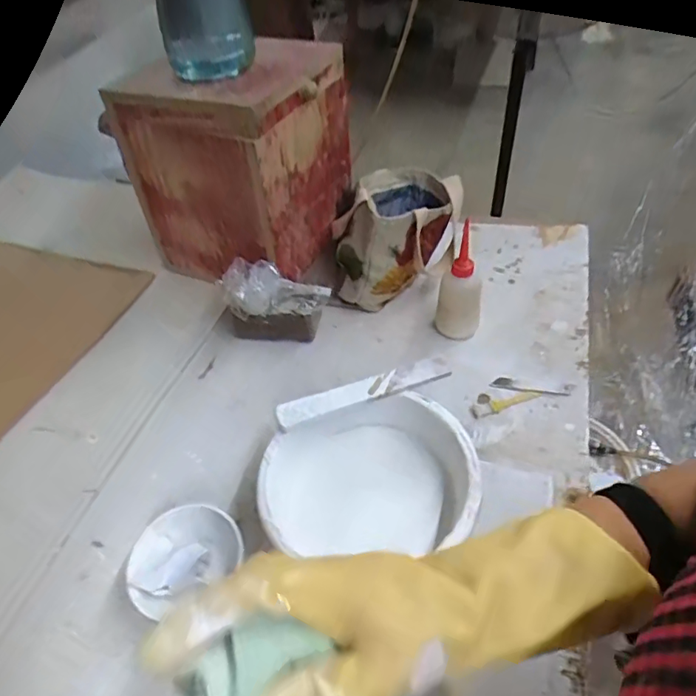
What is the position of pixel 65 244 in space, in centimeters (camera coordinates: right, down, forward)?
(-58.8, -21.6, 110.9)

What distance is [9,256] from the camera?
133.7cm

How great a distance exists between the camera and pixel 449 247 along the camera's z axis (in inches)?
31.15

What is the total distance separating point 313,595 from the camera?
10.29 inches

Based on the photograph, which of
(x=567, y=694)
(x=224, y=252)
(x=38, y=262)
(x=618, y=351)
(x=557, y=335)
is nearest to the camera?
(x=567, y=694)

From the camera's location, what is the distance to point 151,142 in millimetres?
731

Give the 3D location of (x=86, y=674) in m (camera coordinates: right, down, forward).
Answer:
(-0.255, 0.318, 0.518)

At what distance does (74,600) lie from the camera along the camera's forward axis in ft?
1.849

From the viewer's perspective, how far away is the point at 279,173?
0.727m

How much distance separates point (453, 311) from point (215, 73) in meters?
0.444

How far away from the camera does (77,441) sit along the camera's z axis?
692 millimetres

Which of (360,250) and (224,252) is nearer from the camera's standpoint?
(360,250)

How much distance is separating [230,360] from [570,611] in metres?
0.572

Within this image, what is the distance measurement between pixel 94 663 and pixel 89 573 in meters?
0.092

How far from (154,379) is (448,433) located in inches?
16.84

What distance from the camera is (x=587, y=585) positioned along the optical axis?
29.0cm

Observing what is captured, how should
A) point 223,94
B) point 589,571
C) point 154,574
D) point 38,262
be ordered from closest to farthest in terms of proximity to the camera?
point 589,571
point 154,574
point 223,94
point 38,262

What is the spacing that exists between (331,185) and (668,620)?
0.758 meters

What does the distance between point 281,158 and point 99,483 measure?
0.475 metres

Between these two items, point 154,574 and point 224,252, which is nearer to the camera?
point 154,574

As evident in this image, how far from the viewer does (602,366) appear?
4.832ft

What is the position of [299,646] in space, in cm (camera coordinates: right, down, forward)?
(-2.2, 13.9, 24.7)
